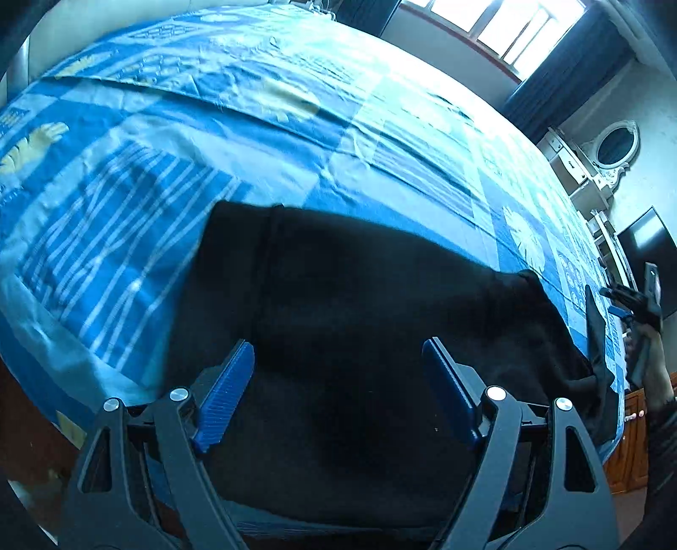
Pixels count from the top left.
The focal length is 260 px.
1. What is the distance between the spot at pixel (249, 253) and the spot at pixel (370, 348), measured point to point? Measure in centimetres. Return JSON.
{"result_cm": 8.5}
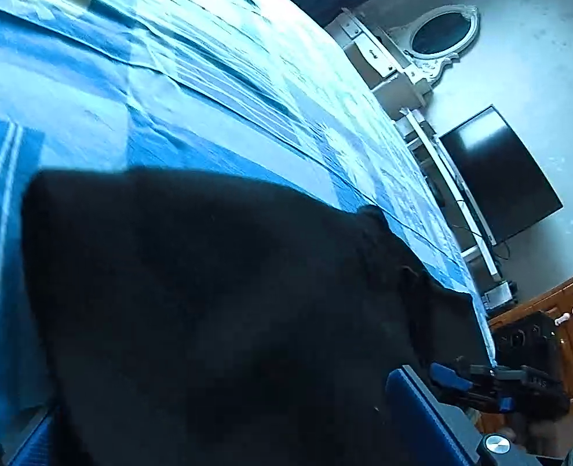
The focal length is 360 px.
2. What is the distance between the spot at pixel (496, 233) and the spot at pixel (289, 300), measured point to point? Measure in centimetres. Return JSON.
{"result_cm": 212.4}
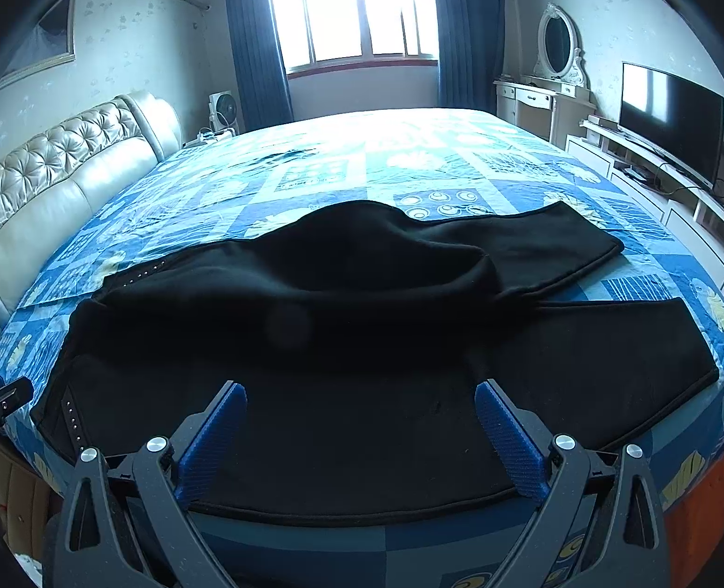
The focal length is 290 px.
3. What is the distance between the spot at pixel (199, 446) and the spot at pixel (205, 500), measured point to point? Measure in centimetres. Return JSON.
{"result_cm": 12.6}
